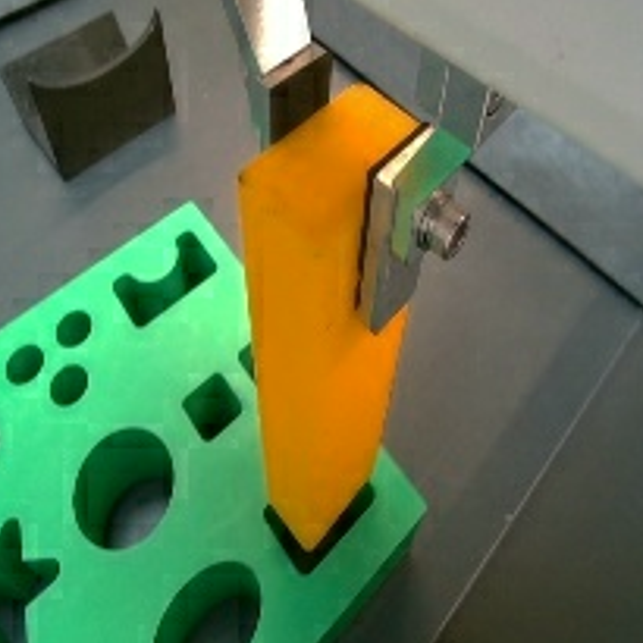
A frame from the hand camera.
spatial distance the board at (54, 497) to point (280, 421) ... 14.9 cm
spatial distance point (108, 475) to point (531, 377) ... 29.0 cm
spatial distance point (286, 368) to point (434, 308) ... 24.7 cm
